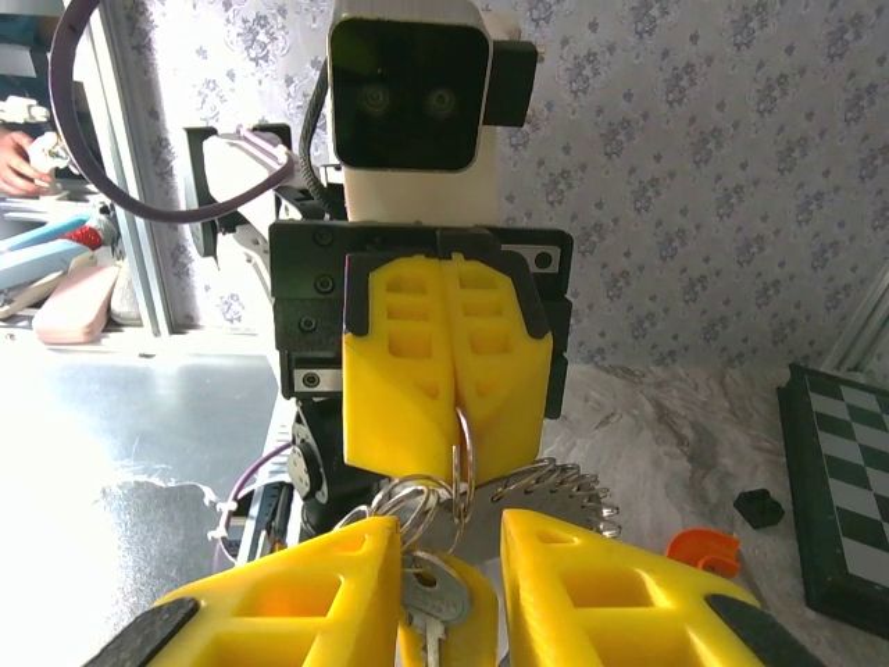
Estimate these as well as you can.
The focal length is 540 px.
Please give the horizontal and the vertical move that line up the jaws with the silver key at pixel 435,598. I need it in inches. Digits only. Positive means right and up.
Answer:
-0.1, -0.7
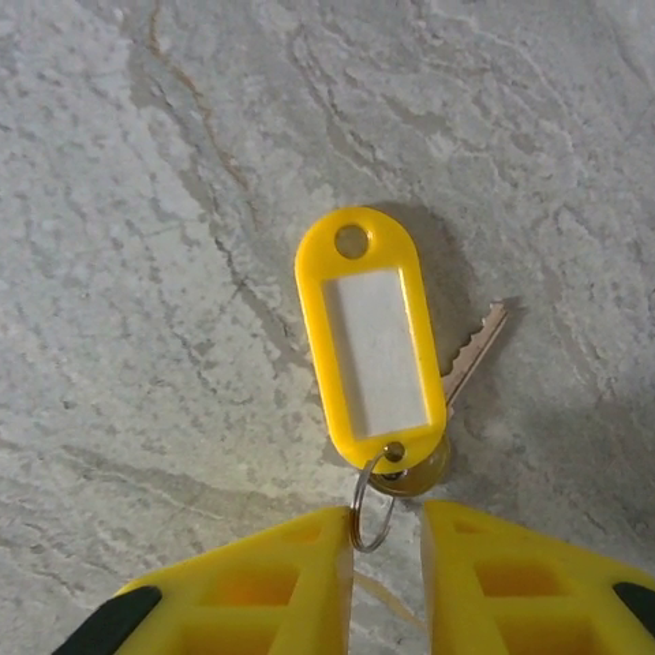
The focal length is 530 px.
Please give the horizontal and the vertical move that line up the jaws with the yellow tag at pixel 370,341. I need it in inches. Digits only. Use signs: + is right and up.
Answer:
-0.1, 1.1
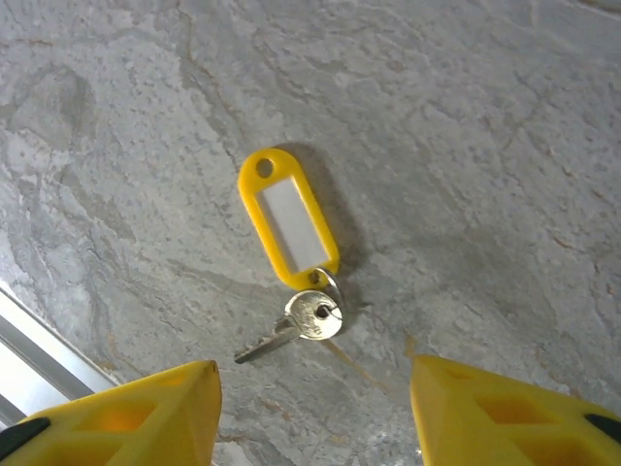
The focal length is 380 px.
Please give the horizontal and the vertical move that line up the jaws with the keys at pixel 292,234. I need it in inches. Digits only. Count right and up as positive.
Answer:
-0.3, 0.7
